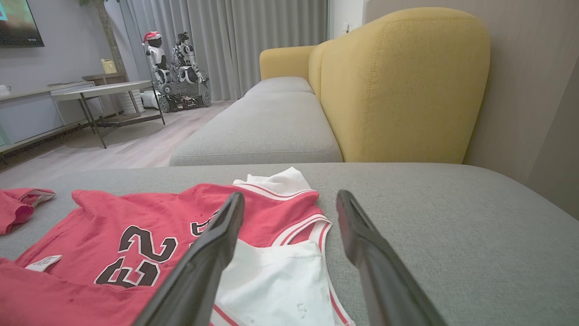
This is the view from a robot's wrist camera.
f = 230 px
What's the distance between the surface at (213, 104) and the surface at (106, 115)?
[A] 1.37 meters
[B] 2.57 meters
[A]
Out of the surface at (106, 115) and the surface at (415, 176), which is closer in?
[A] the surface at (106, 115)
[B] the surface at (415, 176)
[B]
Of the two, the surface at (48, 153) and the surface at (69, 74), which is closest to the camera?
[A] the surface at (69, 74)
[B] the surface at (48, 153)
[B]
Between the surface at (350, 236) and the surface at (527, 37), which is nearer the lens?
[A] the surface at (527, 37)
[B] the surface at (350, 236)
[B]
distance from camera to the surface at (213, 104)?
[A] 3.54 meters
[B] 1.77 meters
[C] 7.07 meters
[A]
